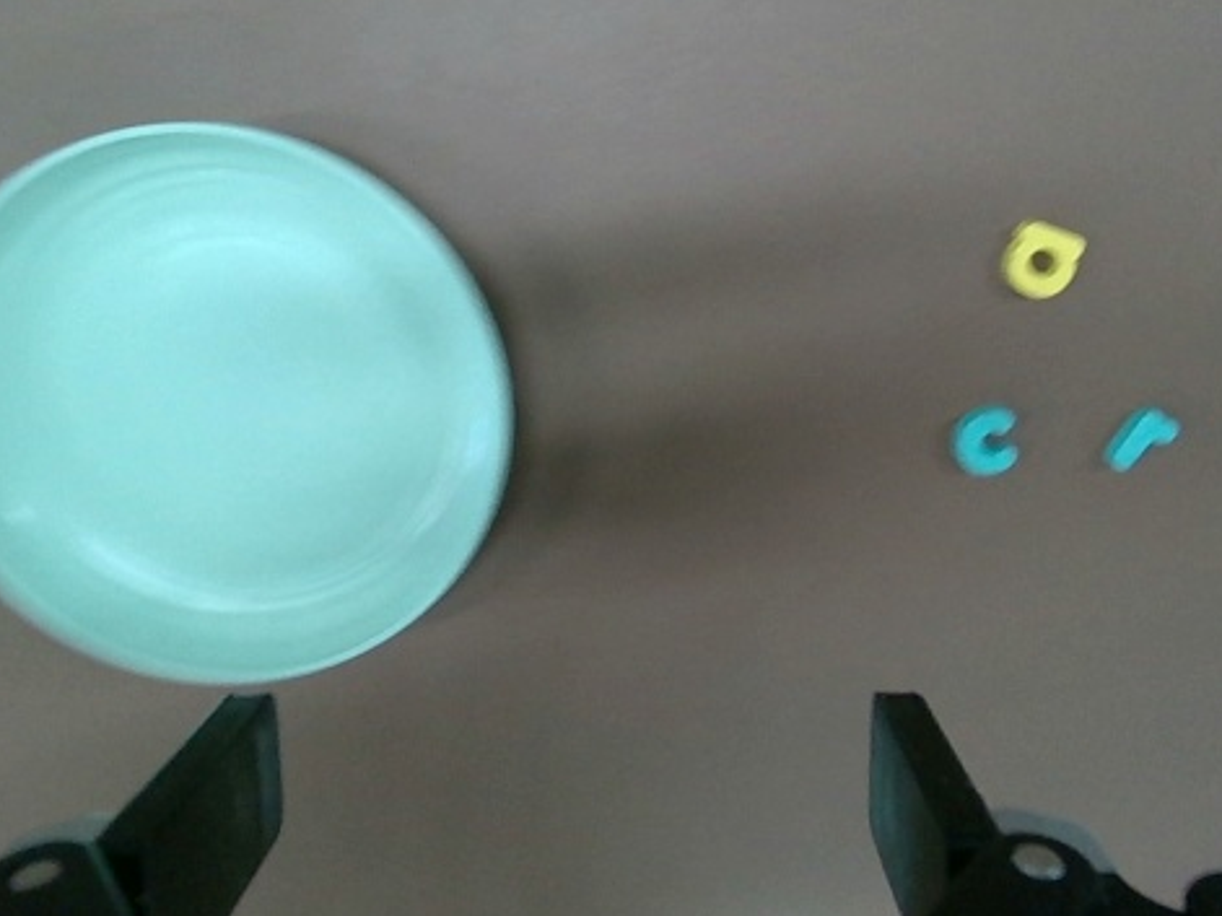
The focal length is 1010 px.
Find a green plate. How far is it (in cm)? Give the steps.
Pixel: (203, 406)
Edges: (6, 603), (406, 203)
Apparent span = √((406 - 6)² + (603 - 203)²) = 566 px
Real span ≈ 20.0 cm
Distance = focal length × real span / apparent span = 1010 × 20.0 / 566 = 35.7 cm
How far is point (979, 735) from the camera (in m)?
0.412
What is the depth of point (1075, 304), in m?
0.380
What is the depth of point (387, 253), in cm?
34.4
